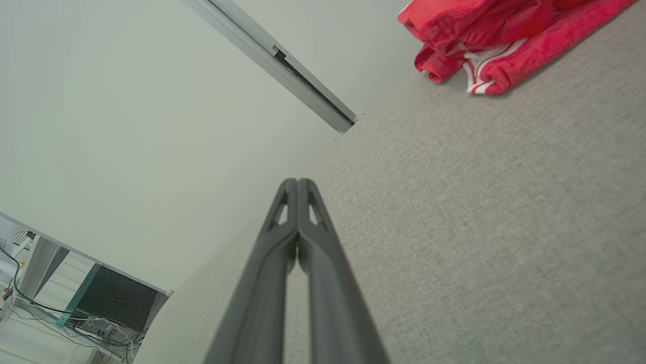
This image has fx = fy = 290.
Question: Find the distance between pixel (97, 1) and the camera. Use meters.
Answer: 0.524 meters

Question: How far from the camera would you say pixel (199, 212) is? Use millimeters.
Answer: 877 millimeters

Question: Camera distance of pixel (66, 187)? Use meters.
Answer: 0.797 meters

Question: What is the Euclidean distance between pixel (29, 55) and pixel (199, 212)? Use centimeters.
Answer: 56.8 centimeters

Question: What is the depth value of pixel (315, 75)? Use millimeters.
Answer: 641 millimeters

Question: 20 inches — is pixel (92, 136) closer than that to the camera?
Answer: no

